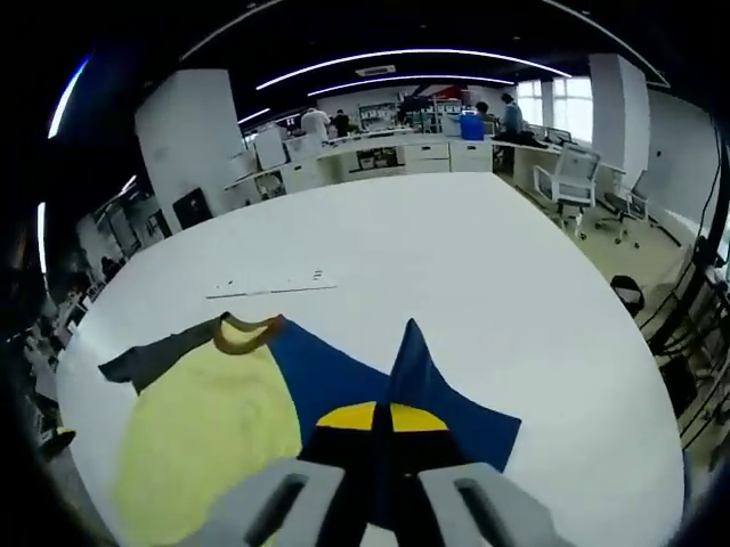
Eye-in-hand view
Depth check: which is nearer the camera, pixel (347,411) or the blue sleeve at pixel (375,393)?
pixel (347,411)
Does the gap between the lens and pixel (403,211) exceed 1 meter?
no
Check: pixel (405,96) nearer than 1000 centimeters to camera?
yes
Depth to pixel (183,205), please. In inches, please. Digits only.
72.6
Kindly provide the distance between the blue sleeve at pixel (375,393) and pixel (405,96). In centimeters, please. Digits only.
638.1
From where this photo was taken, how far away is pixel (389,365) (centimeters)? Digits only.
24.0
